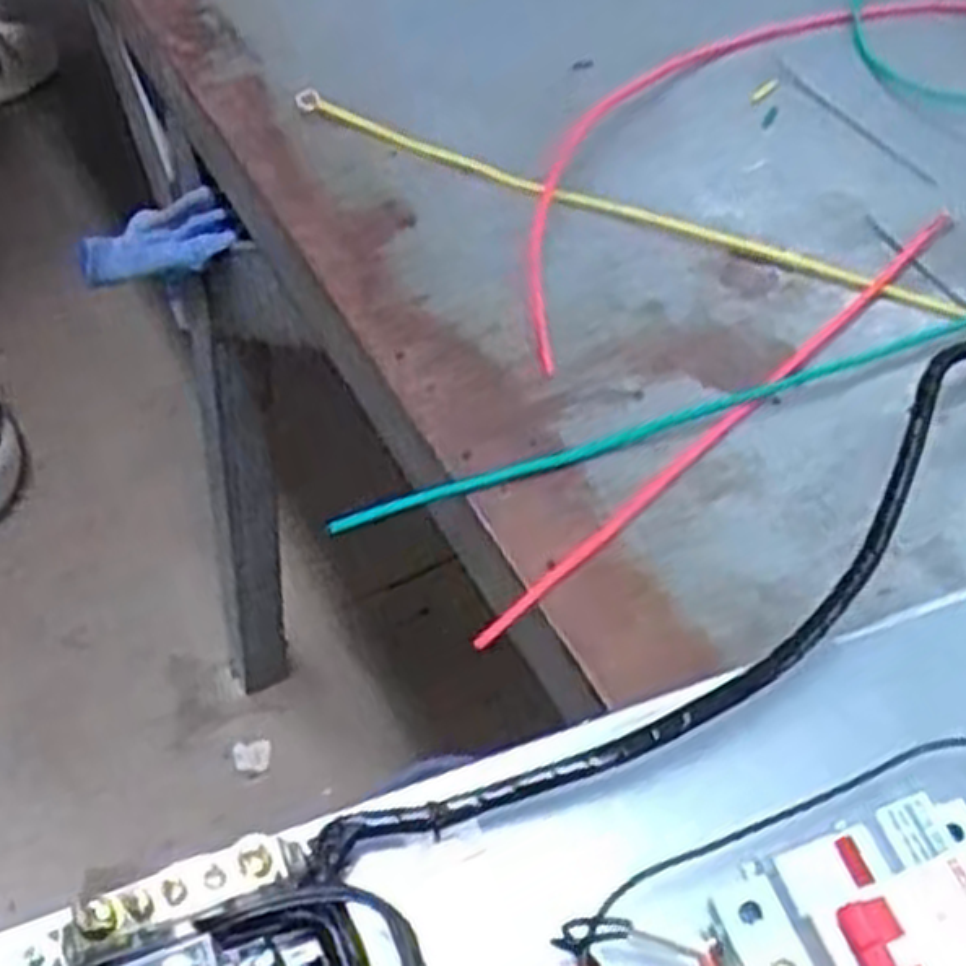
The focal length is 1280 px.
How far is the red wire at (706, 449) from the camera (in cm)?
53.0
